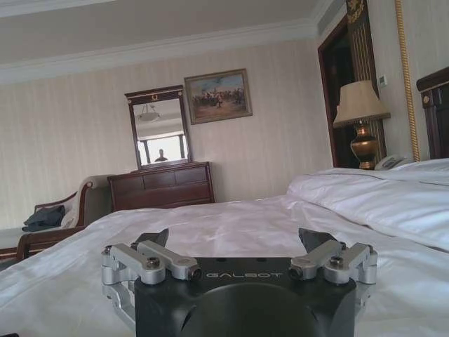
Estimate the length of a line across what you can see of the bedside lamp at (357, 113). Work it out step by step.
Actual span ~ 55.6 cm
Edge pixels: (342, 87), (377, 146)
Span in the image = sqrt((377 - 342)**2 + (146 - 87)**2) = 69 px
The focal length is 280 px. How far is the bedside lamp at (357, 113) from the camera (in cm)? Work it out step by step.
Distance = focal length * actual span / span in the image = 280 * 55.6 / 69 = 225.6 cm
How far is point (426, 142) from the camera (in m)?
1.862
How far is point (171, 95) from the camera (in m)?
3.484
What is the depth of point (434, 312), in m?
0.342
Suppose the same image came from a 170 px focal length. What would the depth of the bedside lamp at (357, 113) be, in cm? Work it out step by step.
Distance = focal length * actual span / span in the image = 170 * 55.6 / 69 = 137.0 cm
